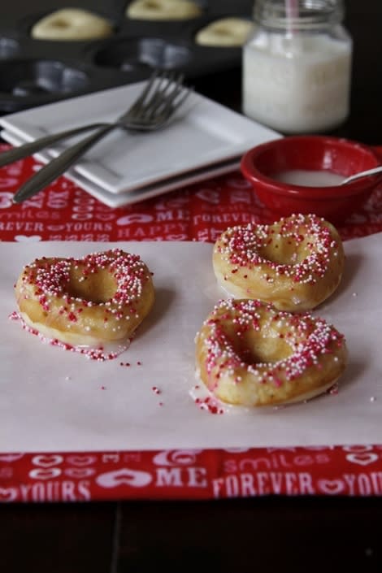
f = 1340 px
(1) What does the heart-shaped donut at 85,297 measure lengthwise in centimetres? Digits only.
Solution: 7.7
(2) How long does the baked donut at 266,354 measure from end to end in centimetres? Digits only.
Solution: 7.9
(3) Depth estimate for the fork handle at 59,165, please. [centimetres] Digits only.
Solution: 87.8
